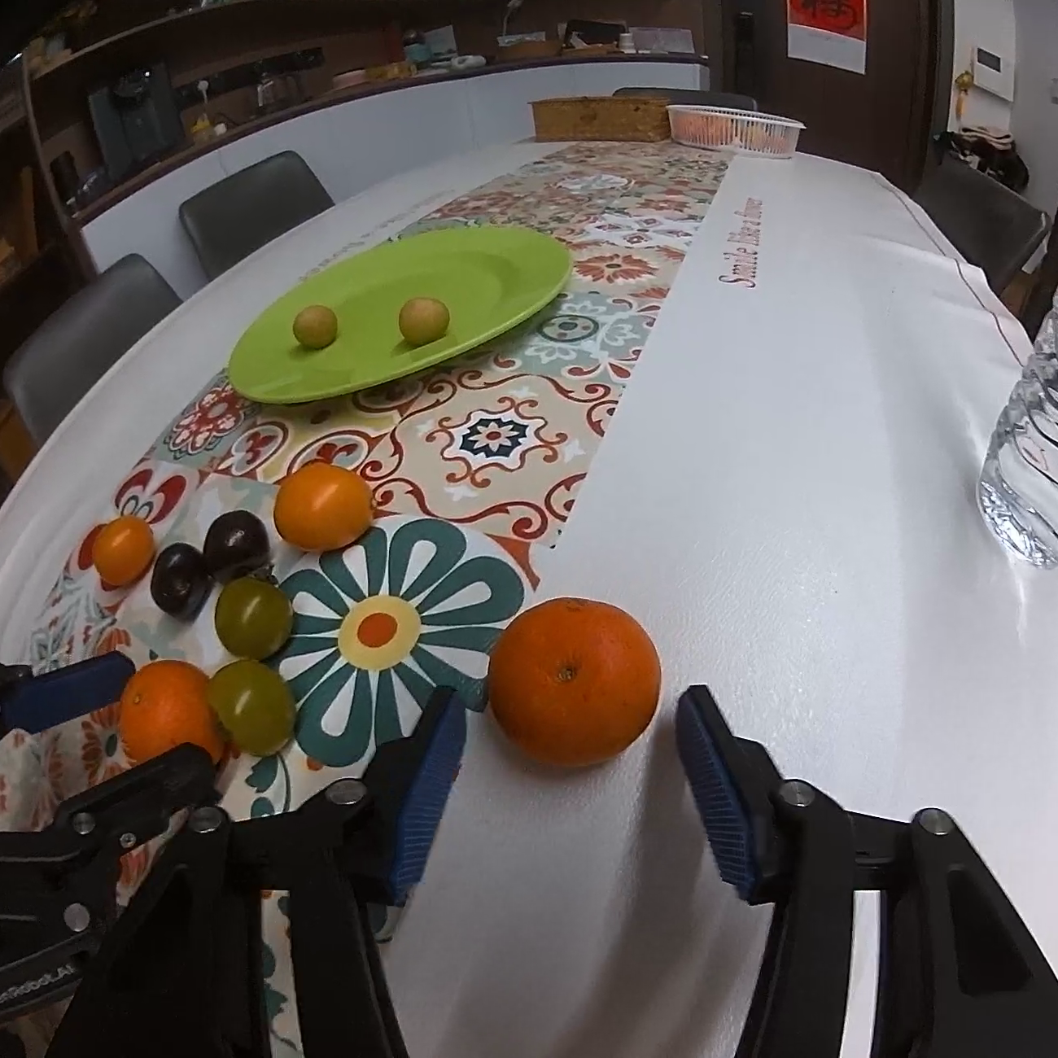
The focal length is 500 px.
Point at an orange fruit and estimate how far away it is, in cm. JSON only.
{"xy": [574, 674], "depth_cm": 10.4}
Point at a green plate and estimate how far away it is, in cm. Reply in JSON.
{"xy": [492, 277], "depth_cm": 27.8}
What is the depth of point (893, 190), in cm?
52.2
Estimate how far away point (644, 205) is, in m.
0.383
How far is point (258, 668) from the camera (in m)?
0.121
